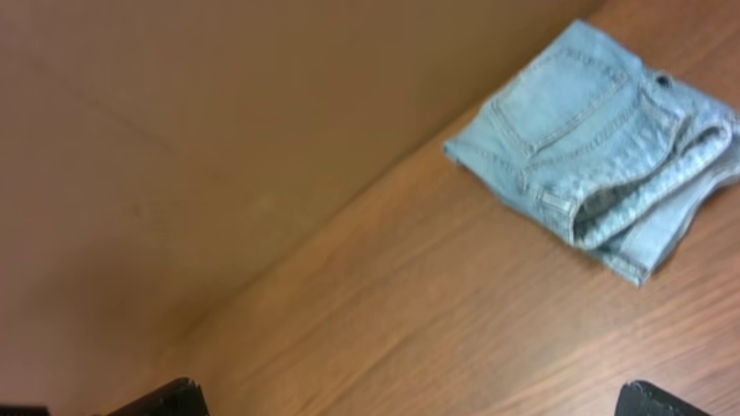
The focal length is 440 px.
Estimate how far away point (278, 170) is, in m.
0.602
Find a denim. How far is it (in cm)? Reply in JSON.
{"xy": [598, 144], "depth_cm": 45.7}
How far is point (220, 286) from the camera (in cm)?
72.7
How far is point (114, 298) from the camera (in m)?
0.656
